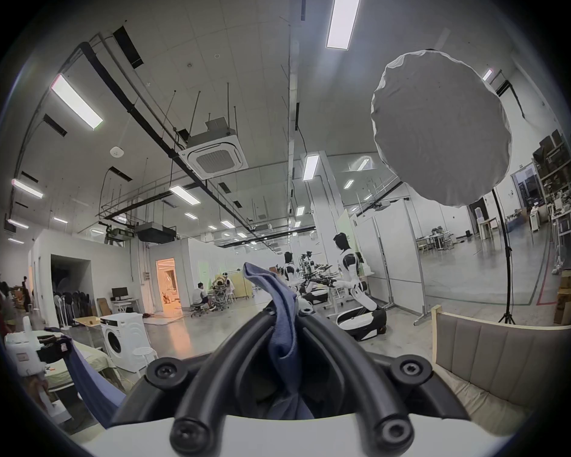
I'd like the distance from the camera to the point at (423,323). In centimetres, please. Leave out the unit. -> 165.6
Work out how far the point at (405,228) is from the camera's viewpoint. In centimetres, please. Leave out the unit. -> 209.9
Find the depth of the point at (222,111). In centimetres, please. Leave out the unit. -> 377.3
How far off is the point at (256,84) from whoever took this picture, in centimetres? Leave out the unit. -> 318.7
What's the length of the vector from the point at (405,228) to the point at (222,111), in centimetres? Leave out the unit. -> 496.8
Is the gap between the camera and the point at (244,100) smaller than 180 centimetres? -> No.
